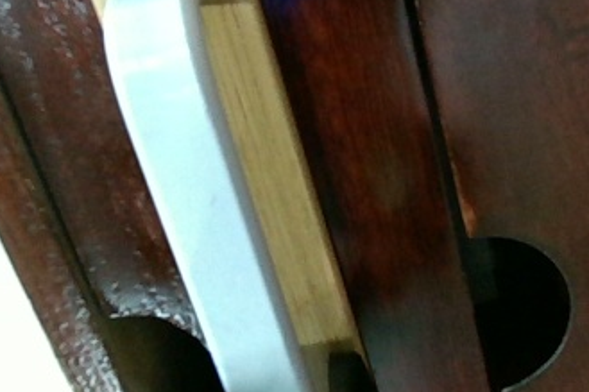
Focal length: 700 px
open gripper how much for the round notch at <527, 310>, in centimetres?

2.1 cm

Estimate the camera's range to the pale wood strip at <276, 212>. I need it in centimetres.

13.8 cm

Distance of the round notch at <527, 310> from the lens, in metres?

0.157 m

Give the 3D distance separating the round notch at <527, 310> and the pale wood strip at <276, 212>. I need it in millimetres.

63 mm

